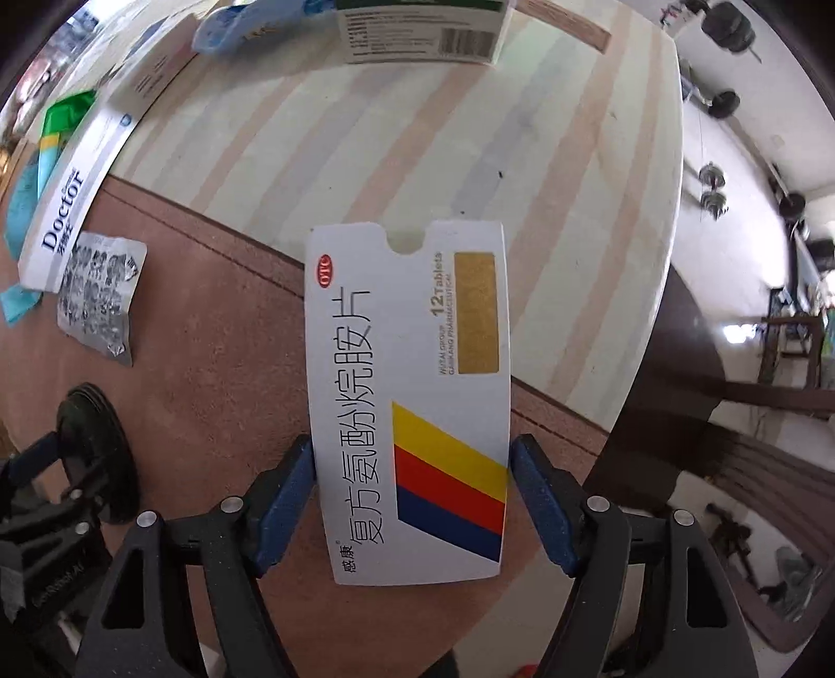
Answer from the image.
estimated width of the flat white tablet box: 6.9 centimetres.
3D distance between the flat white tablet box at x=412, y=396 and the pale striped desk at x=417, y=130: 11.1 centimetres.
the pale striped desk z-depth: 11.5 centimetres.
